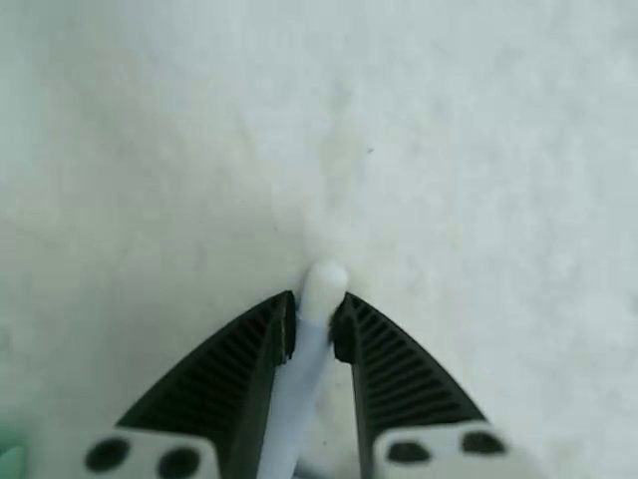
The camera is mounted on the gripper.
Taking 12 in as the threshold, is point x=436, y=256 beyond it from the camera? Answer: No
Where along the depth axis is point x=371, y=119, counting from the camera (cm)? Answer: Its depth is about 12.4 cm.
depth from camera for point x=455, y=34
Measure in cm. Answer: I'd say 11.8 cm.
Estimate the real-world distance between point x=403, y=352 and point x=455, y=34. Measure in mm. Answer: It comes to 83 mm.
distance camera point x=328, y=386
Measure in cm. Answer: Roughly 13.5 cm from the viewpoint.
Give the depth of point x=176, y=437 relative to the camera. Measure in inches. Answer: It's 3.2 in away.
